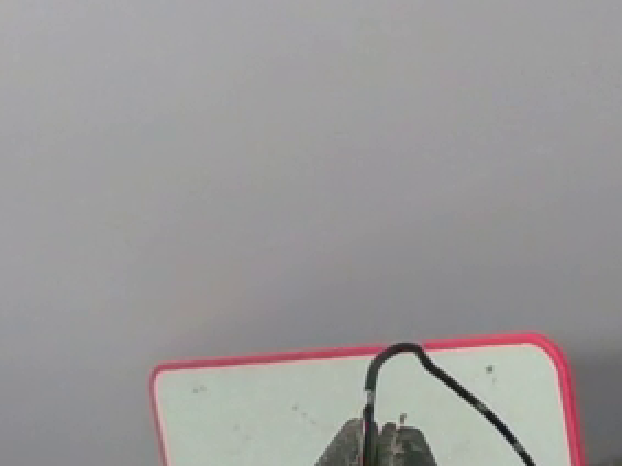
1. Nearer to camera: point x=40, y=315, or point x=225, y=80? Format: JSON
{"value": "point x=225, y=80"}
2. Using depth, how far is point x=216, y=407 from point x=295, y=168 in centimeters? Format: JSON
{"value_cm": 20.4}
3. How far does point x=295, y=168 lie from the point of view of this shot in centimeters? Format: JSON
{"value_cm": 69.1}
